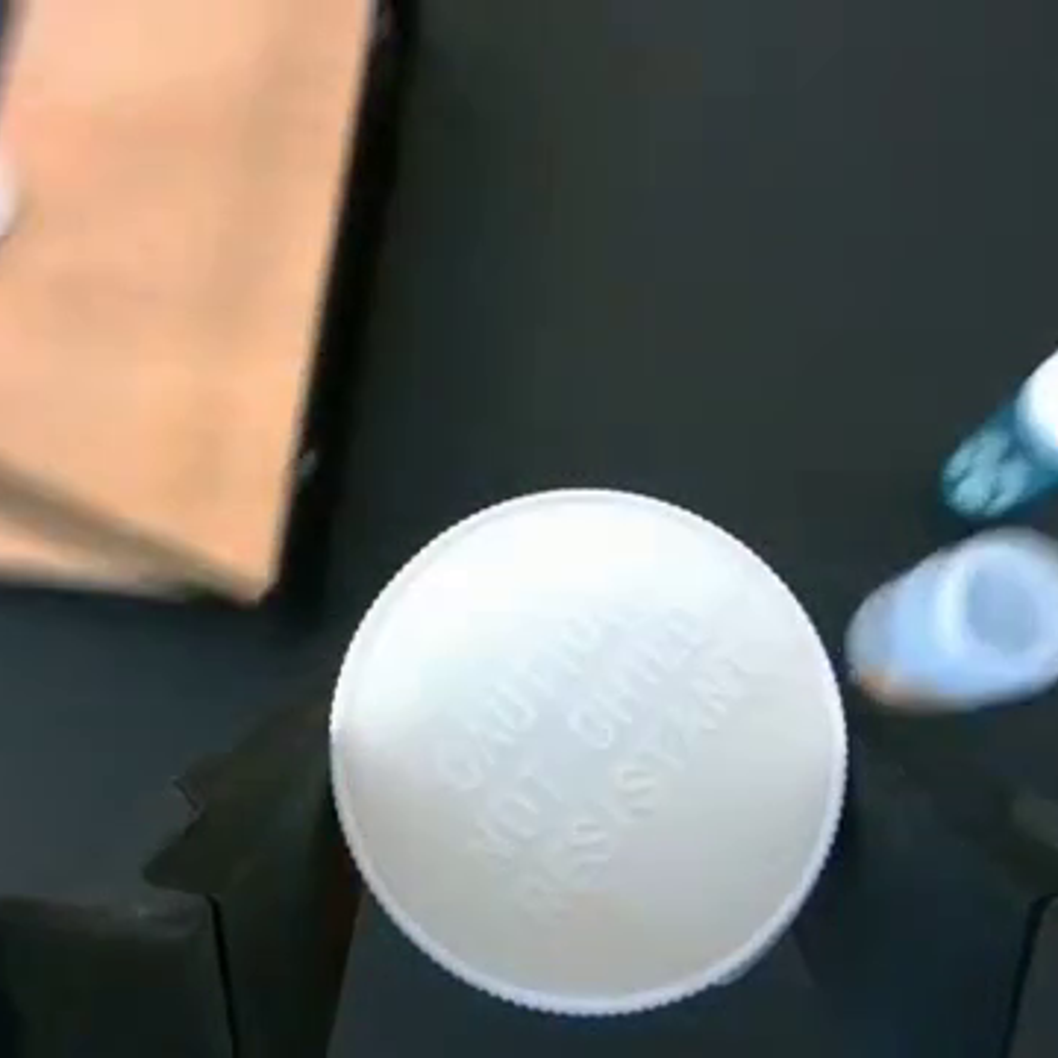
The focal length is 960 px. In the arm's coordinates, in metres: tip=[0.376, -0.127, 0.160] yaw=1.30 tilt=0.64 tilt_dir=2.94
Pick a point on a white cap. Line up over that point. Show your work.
White cap: pixel (586, 771)
Spot straight below the gripper: (563, 702)
Gap right in the picture: about 0.000 m
Gap up in the picture: about -0.009 m
Picture right, in the arm's axes = (cos(yaw), sin(yaw)) = (cos(1.30), sin(1.30)) = (0.267, 0.964)
Picture up, in the arm's axes = (-sin(yaw), cos(yaw)) = (-0.964, 0.267)
Move = gap right * picture right + gap up * picture up = 0.000 * (0.267, 0.964) + (-0.009) * (-0.964, 0.267) = (0.009, -0.002) m
New position = tip + move = (0.376, -0.127) + (0.009, -0.002) = (0.385, -0.129) m
Length of the move = sqrt(0.009^2 + (-0.002)^2) = 0.009 m
Lined up to begin with (within 0.02 m)? 0.009 < 0.02, so yes
